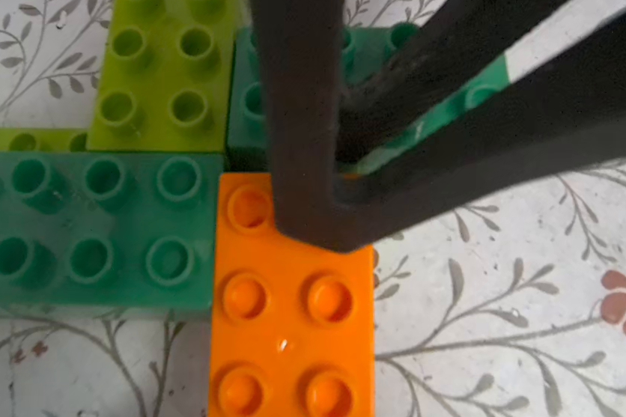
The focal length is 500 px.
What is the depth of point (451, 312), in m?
0.13
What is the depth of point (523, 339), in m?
0.13
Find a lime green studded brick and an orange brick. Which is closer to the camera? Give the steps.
Lime green studded brick: pixel (160, 108), depth ≈ 11.2 cm
Orange brick: pixel (290, 386), depth ≈ 8.6 cm
Comparison: 8.6 < 11.2
Answer: orange brick
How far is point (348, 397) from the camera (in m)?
0.09
